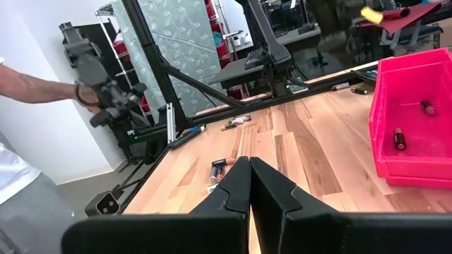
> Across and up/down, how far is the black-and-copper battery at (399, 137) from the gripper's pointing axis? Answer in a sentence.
The alignment correction needed for the black-and-copper battery at (399, 137) in the gripper's own frame is 26.2 cm right and 9.1 cm down.
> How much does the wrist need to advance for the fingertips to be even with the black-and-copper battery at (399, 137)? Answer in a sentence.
Projected onto the approach axis, the distance from the fingertips to the black-and-copper battery at (399, 137) comes to 24.3 cm.
